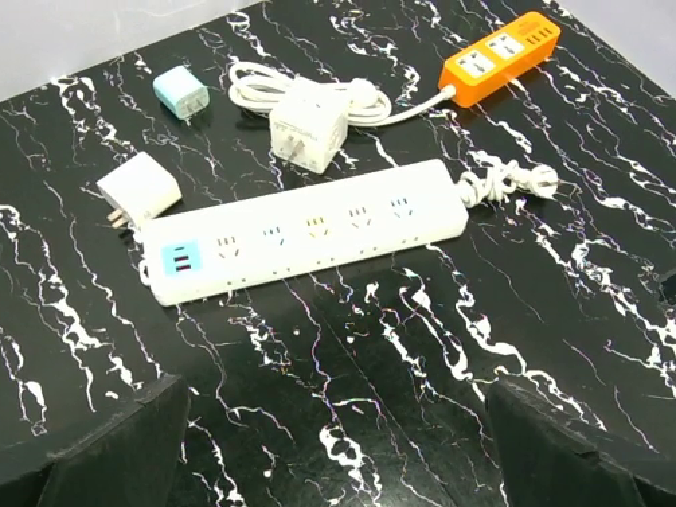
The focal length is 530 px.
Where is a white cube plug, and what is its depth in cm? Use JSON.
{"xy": [307, 124], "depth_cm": 50.1}
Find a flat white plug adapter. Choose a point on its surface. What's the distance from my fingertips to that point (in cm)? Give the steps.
Where the fingertips would meet: at (337, 395), depth ≈ 14.9 cm
Flat white plug adapter: at (141, 186), depth ≈ 49.4 cm
Ahead = object depth − fingertip depth = 49.4 − 14.9 = 34.5 cm
Right of the fingertips ≈ -19.0 cm
Down from the fingertips ≈ -15.3 cm
Straight-line distance = √(ahead² + right² + down²) = √(34.5² + (-19.0)² + (-15.3)²) = 42.3 cm
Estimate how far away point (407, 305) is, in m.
0.491
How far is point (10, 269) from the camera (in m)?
0.487
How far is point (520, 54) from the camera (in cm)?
59.3
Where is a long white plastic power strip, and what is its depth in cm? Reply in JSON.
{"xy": [309, 229], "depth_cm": 48.5}
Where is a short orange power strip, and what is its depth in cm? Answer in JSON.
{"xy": [500, 54], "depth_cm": 59.2}
